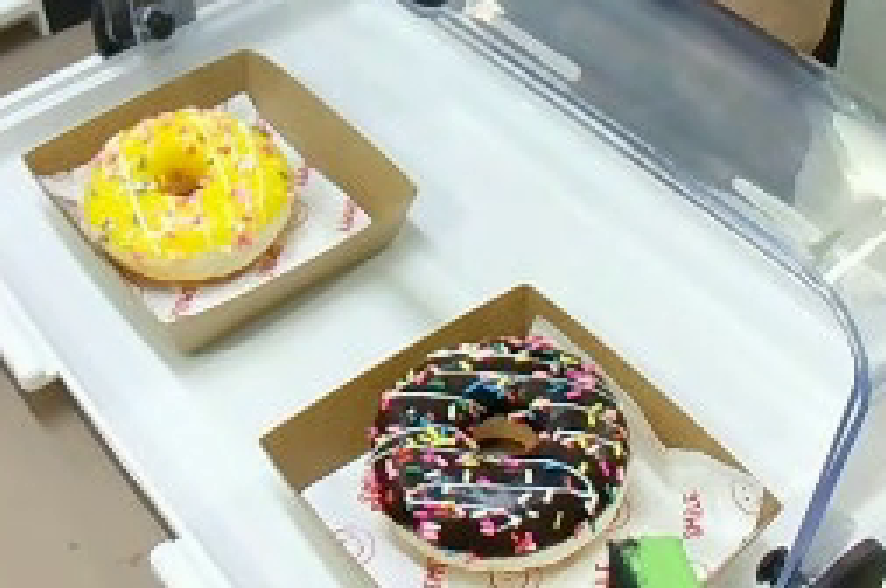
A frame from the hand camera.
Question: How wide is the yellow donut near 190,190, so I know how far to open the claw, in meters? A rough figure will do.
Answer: 0.09

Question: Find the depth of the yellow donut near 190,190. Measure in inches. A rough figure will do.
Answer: 22

